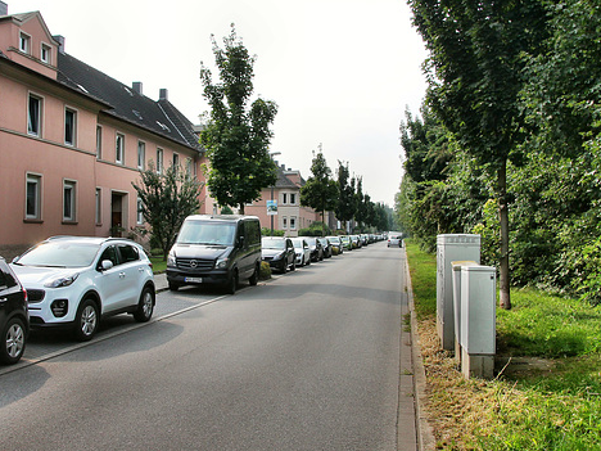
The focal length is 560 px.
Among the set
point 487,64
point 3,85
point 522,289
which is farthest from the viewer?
point 3,85

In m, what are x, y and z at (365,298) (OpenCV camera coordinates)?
(1.79, 2.04, 15.76)

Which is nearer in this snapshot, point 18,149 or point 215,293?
point 215,293

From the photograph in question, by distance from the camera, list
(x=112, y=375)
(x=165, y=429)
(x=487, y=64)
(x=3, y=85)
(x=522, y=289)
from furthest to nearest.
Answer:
(x=3, y=85) > (x=522, y=289) > (x=487, y=64) > (x=112, y=375) > (x=165, y=429)

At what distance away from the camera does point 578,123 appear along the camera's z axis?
24.1ft

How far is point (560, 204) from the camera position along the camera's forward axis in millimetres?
11471

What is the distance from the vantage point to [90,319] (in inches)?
348

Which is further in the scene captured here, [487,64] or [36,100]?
[36,100]

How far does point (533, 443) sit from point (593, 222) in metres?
4.92

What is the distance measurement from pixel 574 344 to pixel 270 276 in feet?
52.7

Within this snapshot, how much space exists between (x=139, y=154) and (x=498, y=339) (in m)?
30.1

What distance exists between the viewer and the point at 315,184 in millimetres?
65184

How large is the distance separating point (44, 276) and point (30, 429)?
4.32 meters

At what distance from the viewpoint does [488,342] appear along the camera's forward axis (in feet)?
19.4

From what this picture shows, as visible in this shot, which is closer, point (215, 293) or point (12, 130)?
point (215, 293)

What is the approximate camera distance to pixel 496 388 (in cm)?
540

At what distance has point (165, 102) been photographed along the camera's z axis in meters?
46.7

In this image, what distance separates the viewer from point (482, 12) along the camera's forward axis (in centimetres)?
923

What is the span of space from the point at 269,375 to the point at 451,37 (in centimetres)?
634

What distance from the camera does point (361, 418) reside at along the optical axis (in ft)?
17.6

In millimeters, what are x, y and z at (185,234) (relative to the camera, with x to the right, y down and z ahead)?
(-3543, 276, 16932)

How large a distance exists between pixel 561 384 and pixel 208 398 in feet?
11.3

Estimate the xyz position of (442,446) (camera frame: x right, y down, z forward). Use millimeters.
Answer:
(1088, 1703, 4413)
